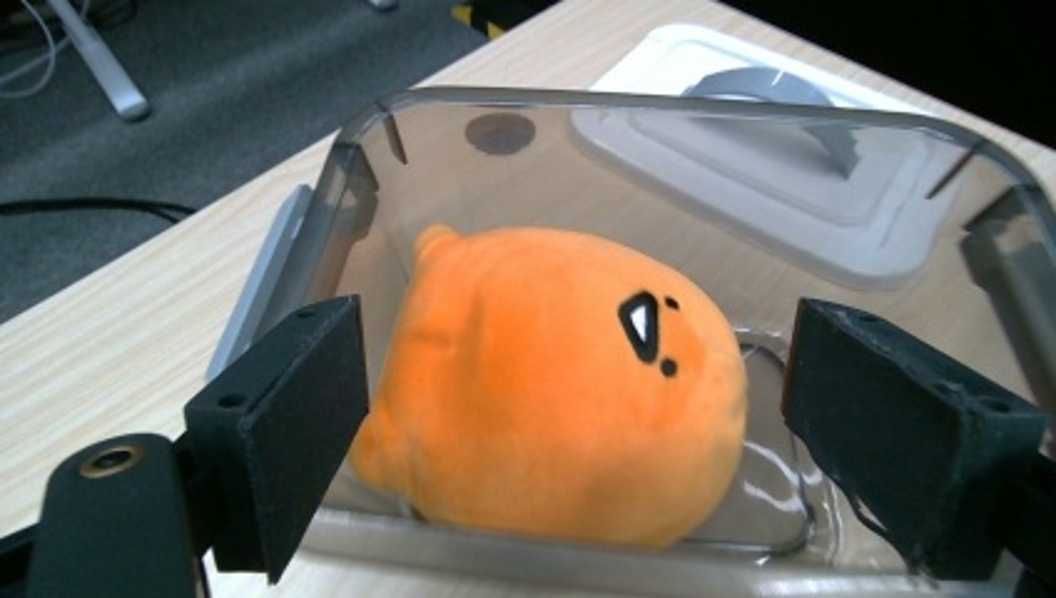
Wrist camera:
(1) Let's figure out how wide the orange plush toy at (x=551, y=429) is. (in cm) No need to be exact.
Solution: Approximately 12 cm
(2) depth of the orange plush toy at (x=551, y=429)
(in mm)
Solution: Approximately 164 mm
